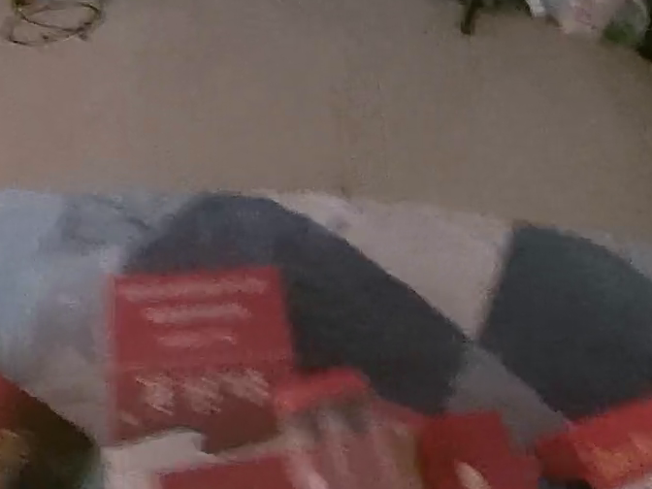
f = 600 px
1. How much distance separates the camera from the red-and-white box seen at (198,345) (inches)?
7.0 inches
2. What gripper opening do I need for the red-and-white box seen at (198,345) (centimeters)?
5.5 centimeters
